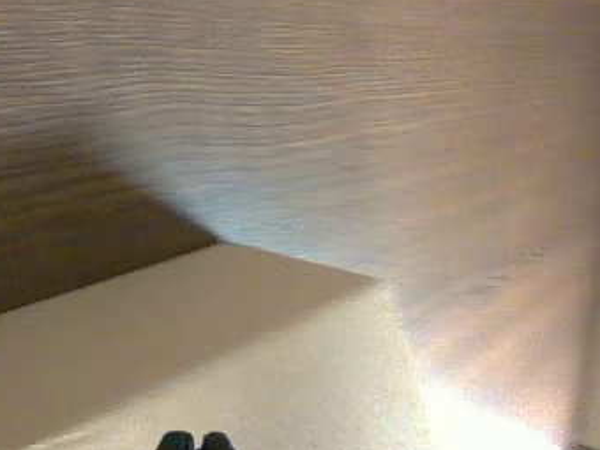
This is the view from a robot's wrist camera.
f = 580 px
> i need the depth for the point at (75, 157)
around 0.241 m
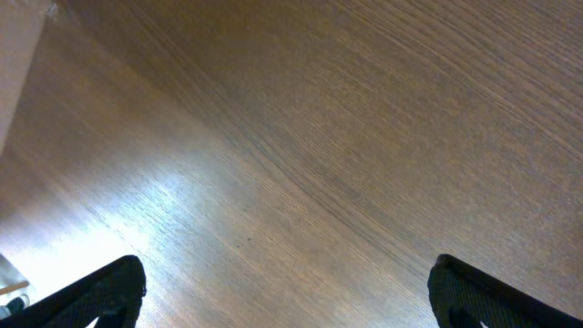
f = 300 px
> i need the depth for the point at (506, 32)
around 0.235 m
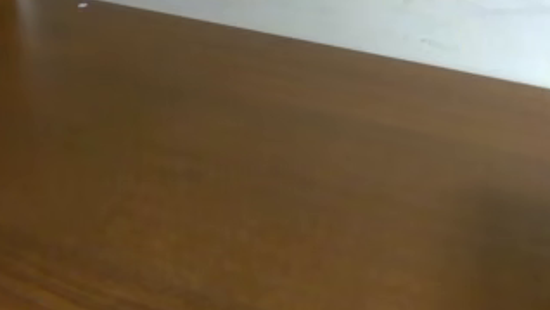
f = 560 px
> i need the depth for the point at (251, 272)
around 0.334 m
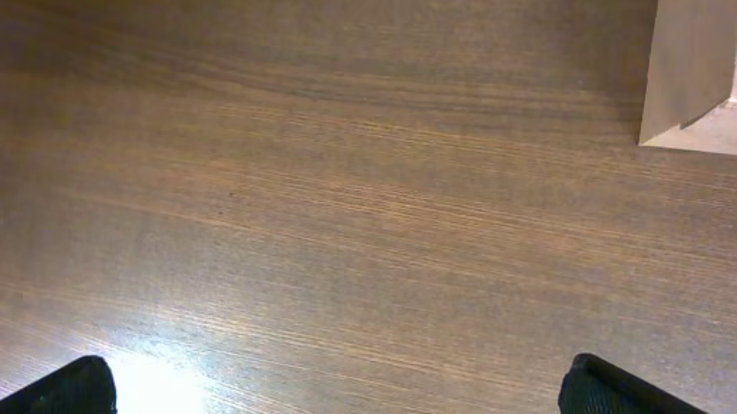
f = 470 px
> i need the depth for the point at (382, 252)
around 0.331 m
